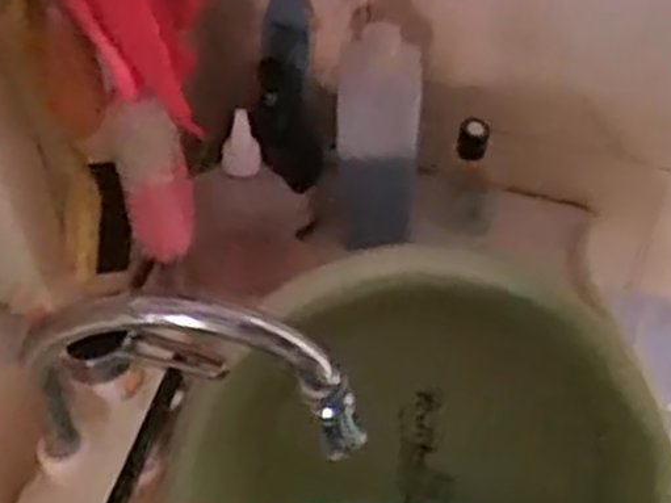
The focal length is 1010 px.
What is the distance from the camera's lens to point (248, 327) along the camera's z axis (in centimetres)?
46.0

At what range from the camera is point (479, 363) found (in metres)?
0.736

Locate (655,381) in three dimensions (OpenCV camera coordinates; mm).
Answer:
(324, 132, 1007)

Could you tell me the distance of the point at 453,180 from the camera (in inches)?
34.06

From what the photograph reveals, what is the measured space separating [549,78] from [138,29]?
0.358 metres

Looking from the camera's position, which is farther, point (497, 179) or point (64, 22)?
point (497, 179)

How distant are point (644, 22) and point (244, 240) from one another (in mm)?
349

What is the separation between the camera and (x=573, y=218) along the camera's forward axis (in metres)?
0.846

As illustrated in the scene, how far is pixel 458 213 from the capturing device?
0.884 m

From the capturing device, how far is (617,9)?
679mm

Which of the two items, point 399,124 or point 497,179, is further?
point 497,179

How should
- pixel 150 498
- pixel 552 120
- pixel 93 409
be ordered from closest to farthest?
1. pixel 93 409
2. pixel 150 498
3. pixel 552 120

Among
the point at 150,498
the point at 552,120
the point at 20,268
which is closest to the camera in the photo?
the point at 20,268

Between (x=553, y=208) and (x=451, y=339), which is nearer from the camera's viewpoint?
(x=451, y=339)

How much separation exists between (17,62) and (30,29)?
0.88 inches

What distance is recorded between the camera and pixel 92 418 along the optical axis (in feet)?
1.968

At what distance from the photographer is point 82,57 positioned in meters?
0.525

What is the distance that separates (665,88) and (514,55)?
114 millimetres

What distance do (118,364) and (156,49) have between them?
7.23 inches

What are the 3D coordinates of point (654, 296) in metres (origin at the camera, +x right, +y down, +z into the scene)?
(0.284, 0.040, 0.883)

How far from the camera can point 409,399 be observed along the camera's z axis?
0.754 meters

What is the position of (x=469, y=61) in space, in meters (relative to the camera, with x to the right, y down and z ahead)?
(0.102, -0.145, 0.758)

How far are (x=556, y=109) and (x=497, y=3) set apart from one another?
11.3 centimetres
